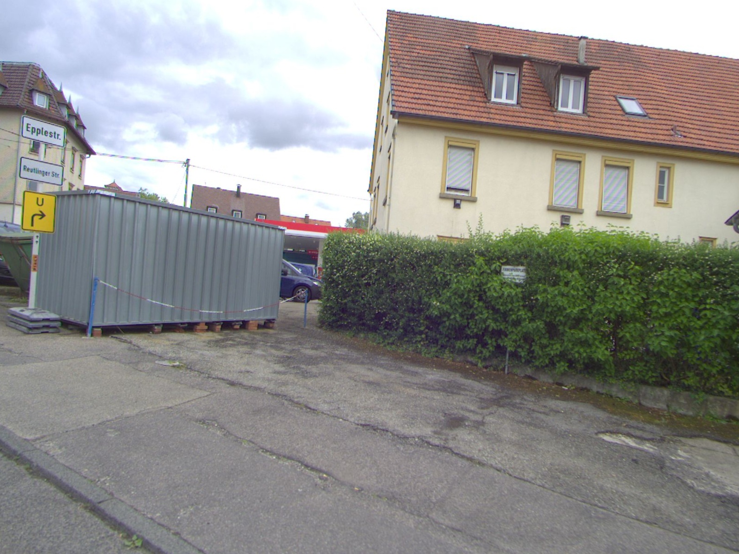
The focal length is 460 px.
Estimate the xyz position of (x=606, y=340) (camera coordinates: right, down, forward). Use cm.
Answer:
(392, 100, 740)

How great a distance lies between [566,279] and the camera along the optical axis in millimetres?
7632

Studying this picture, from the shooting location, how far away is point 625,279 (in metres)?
7.41

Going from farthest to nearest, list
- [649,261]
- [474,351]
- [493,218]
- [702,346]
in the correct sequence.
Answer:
[493,218] > [474,351] > [649,261] > [702,346]

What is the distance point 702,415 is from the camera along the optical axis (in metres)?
6.45

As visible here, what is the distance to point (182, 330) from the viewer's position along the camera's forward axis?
27.9 feet

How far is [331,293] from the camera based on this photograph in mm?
11136

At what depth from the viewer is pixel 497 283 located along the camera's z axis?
820cm

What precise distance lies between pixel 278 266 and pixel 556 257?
19.4 feet

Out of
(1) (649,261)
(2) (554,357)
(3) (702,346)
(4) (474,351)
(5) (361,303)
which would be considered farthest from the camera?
(5) (361,303)

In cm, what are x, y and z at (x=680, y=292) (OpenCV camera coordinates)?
(465, 22, 668)

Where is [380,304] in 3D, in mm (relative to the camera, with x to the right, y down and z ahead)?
(252, 592, 10172)

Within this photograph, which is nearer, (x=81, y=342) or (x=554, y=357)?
(x=81, y=342)

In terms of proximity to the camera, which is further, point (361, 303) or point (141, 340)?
point (361, 303)

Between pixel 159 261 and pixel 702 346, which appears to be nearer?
pixel 702 346

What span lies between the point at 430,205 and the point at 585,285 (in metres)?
7.61

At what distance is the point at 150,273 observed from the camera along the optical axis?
313 inches

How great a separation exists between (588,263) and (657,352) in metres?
1.68

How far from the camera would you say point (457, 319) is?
8734mm

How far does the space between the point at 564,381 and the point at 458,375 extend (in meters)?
1.82

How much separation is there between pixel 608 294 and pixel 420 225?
7.73 meters

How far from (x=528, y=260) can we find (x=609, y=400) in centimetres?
270

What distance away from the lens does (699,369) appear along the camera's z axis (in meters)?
6.76
